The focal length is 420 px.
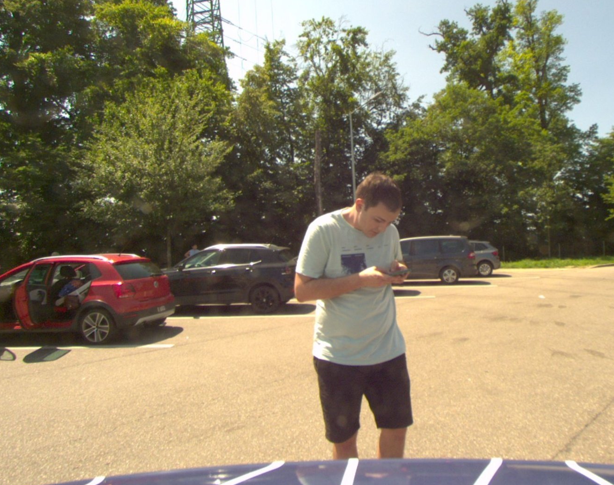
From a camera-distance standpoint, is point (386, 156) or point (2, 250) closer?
point (2, 250)

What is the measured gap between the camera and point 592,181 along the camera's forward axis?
103 ft

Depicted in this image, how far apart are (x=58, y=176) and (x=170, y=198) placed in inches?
398

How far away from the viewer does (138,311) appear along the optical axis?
754cm

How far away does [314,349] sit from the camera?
2.04m

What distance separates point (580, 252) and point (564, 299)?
27.6 metres

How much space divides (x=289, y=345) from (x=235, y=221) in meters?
22.0

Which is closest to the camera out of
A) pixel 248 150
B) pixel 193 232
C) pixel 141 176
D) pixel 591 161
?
pixel 141 176

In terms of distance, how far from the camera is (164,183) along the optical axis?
55.6 feet

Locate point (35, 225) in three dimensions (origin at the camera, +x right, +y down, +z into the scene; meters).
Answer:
(-12.17, -0.78, 20.93)

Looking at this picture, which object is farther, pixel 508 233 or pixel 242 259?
pixel 508 233

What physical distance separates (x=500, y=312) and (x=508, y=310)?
0.29m

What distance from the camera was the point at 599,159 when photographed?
1325 inches

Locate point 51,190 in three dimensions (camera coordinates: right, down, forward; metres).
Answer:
(-12.17, -2.48, 22.18)

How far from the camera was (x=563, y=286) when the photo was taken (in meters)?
13.3

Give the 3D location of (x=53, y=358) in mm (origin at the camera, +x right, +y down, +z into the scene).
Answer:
(-3934, 1838, 7193)

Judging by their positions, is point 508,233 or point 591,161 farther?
point 591,161

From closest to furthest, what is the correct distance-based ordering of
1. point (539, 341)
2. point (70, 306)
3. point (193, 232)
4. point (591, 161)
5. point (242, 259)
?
point (539, 341) → point (70, 306) → point (242, 259) → point (193, 232) → point (591, 161)

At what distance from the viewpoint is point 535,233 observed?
1262 inches

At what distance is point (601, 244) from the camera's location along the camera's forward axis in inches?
1260

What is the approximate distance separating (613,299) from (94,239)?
21563 millimetres

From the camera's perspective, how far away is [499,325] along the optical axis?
305 inches

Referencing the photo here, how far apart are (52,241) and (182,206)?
8.57 m
